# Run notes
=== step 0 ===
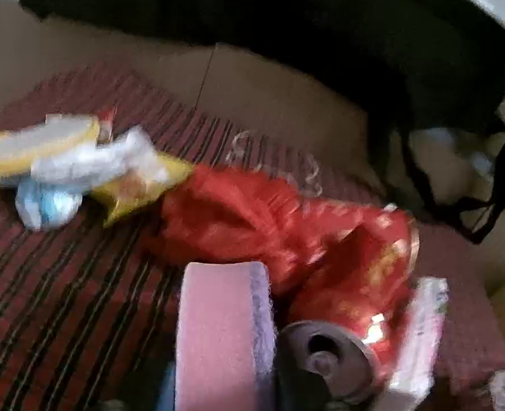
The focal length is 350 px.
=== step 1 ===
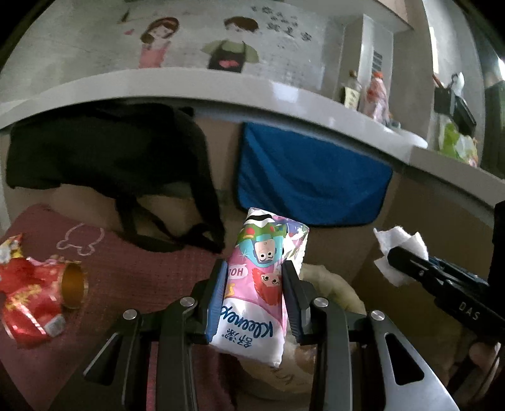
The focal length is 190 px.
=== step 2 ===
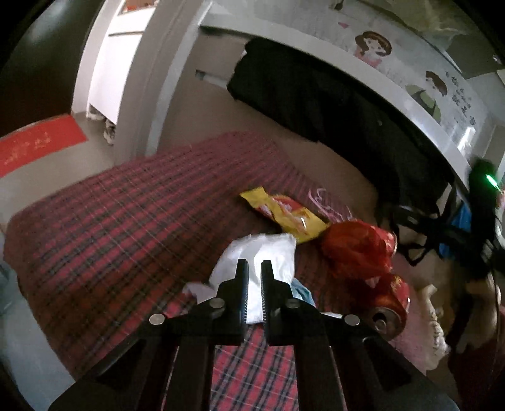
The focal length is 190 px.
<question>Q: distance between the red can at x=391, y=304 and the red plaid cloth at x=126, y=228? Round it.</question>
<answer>Estimated: 29 cm.</answer>
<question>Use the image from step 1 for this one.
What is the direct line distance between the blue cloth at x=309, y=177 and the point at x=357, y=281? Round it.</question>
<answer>About 38 cm, straight-line.</answer>
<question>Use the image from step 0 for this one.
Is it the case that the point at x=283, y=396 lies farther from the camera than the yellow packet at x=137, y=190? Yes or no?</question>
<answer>No</answer>
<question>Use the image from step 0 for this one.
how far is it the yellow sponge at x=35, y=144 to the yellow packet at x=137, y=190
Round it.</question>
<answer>About 8 cm, straight-line.</answer>
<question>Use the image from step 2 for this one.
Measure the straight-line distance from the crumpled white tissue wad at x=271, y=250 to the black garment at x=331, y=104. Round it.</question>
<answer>I'd say 40 cm.</answer>
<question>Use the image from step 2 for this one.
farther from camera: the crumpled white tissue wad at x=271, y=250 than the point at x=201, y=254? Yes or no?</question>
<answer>No</answer>
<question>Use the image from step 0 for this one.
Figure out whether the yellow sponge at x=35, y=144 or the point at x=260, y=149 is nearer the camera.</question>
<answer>Looks like the yellow sponge at x=35, y=144.</answer>
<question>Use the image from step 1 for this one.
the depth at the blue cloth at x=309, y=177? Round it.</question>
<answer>Close to 35 cm.</answer>
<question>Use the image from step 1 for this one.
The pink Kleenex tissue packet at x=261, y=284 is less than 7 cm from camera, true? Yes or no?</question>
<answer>No</answer>
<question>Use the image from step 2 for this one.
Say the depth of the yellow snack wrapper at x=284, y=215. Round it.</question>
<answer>Depth: 25 cm.</answer>
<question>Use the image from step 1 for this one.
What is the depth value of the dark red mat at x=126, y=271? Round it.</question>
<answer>It's roughly 28 cm from the lens.</answer>
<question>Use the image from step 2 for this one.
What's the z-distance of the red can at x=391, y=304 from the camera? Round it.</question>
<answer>Roughly 16 cm.</answer>
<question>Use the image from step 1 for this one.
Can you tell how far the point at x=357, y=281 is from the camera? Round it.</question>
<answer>I'd say 51 cm.</answer>
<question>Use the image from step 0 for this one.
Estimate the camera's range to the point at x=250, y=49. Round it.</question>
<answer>The point at x=250, y=49 sits about 40 cm away.</answer>
